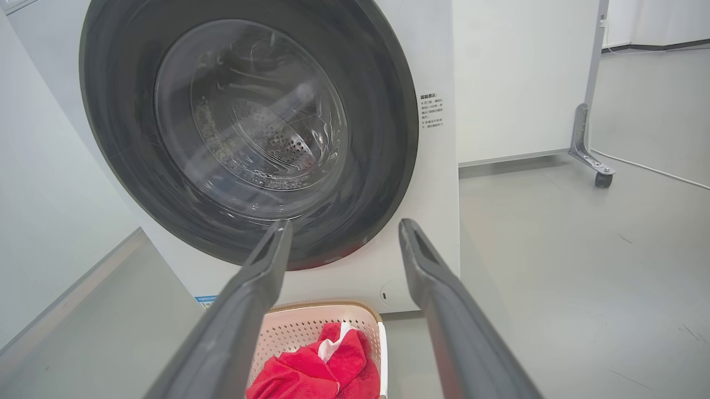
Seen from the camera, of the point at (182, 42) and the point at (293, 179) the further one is the point at (293, 179).
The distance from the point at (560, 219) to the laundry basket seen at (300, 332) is 79.7 cm.
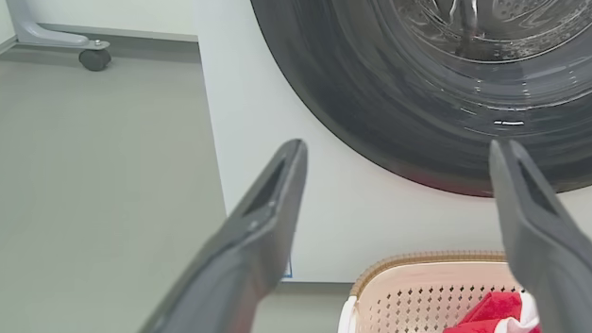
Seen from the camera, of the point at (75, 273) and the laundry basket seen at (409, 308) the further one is the point at (75, 273).
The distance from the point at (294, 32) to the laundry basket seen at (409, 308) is 34.3 cm.
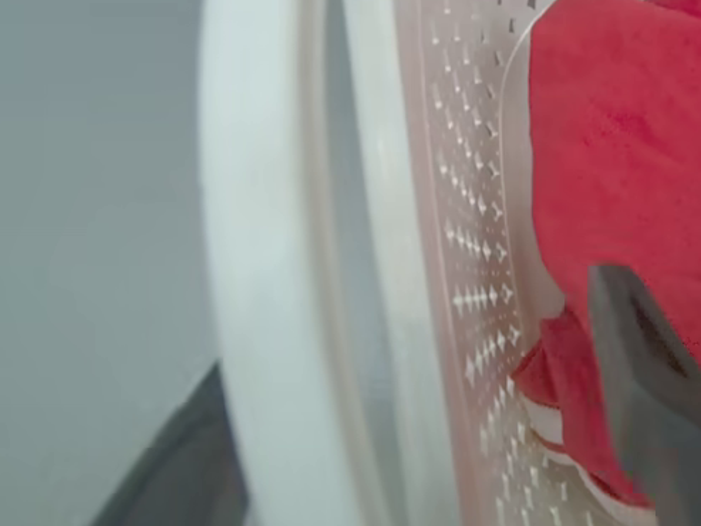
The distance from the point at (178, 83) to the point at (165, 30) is 1.9 cm.
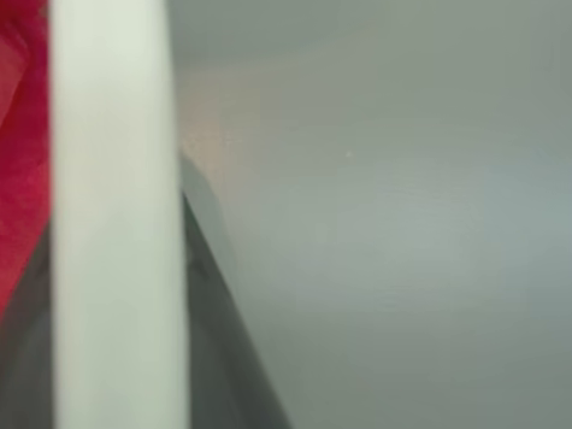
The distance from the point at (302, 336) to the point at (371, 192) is 4.9 cm.
